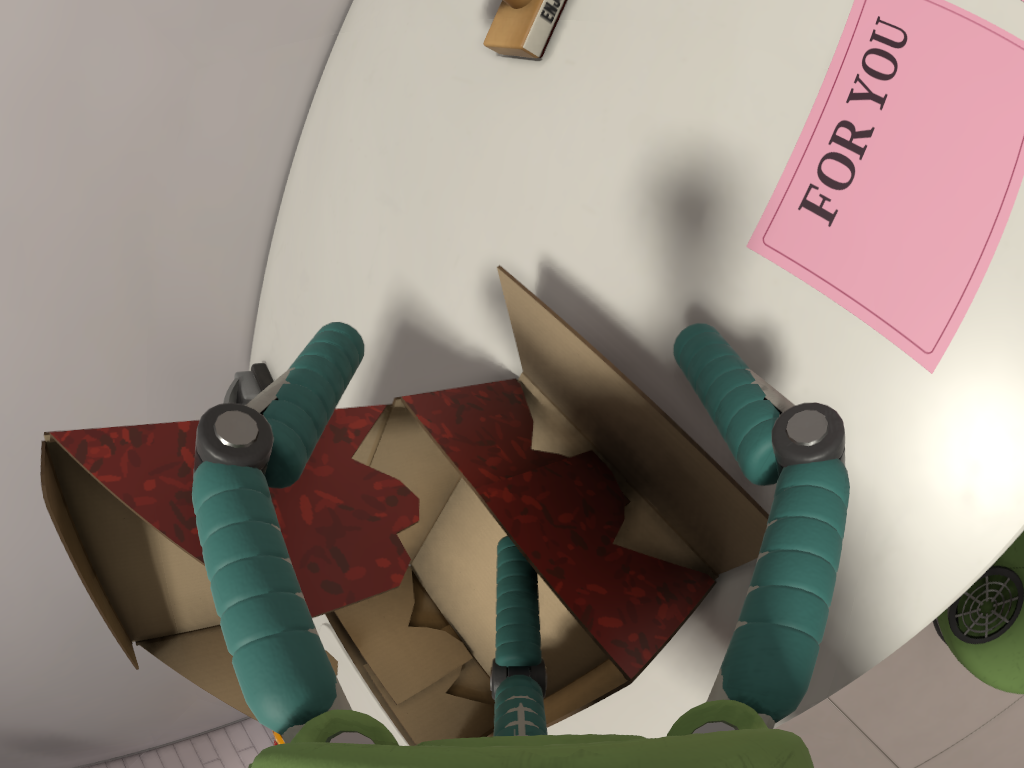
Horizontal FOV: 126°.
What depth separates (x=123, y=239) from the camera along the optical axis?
0.314m

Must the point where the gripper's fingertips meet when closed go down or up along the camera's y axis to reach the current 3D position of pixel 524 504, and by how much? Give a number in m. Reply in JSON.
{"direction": "down", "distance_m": 0.025}

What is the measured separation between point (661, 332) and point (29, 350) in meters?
0.554

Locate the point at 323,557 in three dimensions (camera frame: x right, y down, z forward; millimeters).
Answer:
(-47, 44, 105)

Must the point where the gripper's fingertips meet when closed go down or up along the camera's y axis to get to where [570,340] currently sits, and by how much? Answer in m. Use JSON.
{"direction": "up", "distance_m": 0.026}

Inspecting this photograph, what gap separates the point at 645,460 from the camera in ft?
0.483

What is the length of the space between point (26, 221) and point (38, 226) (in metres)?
0.014

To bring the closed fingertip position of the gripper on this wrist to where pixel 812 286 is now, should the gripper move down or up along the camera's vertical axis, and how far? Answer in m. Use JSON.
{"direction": "up", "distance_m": 0.045}

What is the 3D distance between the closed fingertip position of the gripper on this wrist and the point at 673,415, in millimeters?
68

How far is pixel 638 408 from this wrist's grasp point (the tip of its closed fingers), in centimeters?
3.4

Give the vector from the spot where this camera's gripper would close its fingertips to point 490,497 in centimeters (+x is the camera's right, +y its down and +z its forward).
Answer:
(-0.9, 2.2, 1.1)

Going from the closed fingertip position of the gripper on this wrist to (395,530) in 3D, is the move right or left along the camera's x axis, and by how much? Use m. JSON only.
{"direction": "left", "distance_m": 0.034}

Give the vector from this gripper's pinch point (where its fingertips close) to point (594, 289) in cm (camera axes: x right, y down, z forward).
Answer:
(3.1, -5.1, 5.4)

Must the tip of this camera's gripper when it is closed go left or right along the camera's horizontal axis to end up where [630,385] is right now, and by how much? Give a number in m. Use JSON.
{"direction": "right", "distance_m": 0.030}

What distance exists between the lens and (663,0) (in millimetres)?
141

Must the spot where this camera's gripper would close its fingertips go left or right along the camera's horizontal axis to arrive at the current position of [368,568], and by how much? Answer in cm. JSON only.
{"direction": "left", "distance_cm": 3.9}

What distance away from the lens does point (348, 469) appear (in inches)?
5.14

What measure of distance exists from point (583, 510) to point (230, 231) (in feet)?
1.431

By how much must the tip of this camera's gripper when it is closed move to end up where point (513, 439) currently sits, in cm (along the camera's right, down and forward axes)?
(-0.1, 0.8, 4.4)

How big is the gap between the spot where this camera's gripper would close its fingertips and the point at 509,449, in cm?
4.0
